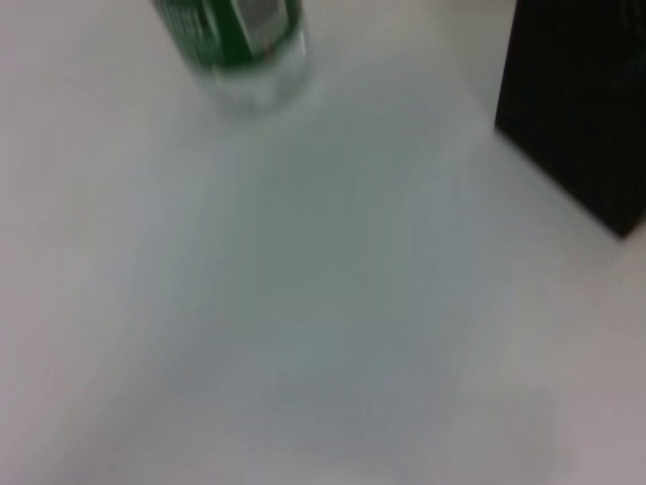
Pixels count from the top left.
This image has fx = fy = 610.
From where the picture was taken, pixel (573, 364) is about 21.8 cm away.
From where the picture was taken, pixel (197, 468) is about 22.4 cm away.
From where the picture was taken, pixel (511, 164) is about 24.8 cm away.
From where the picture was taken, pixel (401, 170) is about 25.5 cm away.
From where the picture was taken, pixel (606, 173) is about 21.3 cm away.
